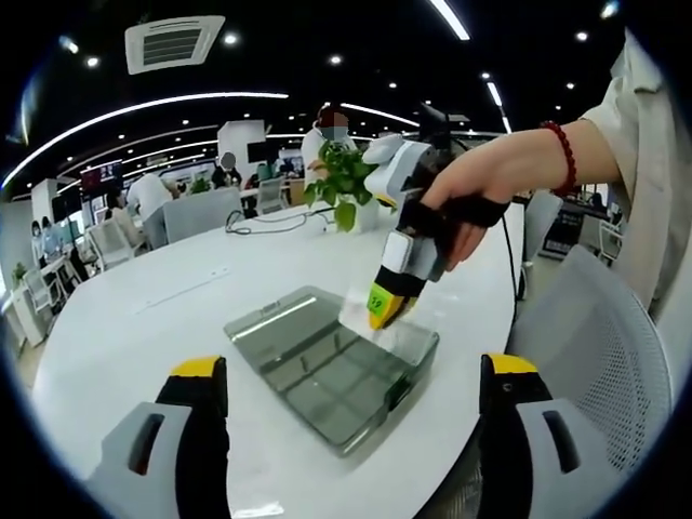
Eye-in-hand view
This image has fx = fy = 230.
**Question:** Does the camera see the point at column 176, row 261 at a greater distance than the box @ column 315, row 373?
**Answer:** Yes.

**Question:** Which one is deeper in the image, the point at column 185, row 373 or the point at column 213, row 151?
**Answer:** The point at column 213, row 151.

**Question:** Tell me if the point at column 250, row 85 is beyond 1.3 m from the camera.
**Answer:** Yes.

**Question:** depth of the point at column 541, row 254
In metres, please.
**Answer:** ~2.38 m.

